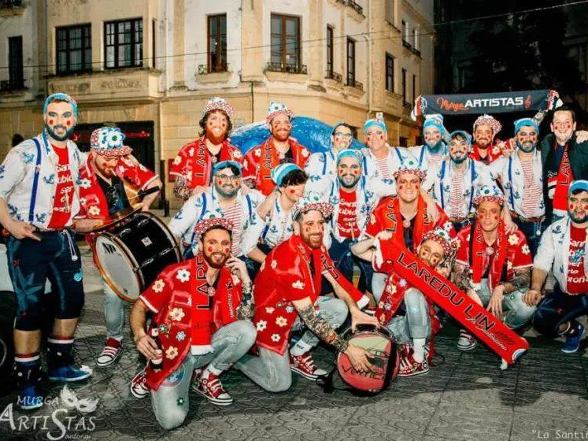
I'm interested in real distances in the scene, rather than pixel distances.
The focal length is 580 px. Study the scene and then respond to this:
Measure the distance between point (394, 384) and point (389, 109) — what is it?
74.4 feet

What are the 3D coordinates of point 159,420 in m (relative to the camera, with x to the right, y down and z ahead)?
(-0.87, 1.30, 3.79)

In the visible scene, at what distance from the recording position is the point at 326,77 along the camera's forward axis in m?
21.0

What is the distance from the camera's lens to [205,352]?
12.9 feet

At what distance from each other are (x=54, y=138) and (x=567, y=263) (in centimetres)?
441

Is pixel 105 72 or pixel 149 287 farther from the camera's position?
pixel 105 72

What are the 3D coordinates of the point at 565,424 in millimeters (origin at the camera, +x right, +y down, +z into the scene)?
(1790, 1346, 3792)

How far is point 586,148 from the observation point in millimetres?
6067

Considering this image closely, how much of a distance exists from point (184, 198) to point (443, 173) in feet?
9.33

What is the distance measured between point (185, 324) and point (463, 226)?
375 centimetres

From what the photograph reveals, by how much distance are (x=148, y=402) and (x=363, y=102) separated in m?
21.3

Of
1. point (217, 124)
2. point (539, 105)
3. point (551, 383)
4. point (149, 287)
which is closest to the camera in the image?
point (149, 287)

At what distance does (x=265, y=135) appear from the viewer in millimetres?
8919

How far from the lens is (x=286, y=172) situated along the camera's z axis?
514 cm

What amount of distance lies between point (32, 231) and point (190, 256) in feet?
4.71

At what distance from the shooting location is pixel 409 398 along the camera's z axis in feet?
14.2

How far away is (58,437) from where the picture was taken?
3703 mm

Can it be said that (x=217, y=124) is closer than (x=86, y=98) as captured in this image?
Yes

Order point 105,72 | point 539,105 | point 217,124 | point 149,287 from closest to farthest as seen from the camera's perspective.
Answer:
point 149,287 < point 217,124 < point 539,105 < point 105,72

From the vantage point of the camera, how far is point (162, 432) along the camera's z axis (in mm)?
3755

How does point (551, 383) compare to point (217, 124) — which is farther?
point (217, 124)

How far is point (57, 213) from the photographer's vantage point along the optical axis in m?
4.32

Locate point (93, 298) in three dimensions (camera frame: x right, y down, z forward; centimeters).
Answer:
(-264, 103, 771)
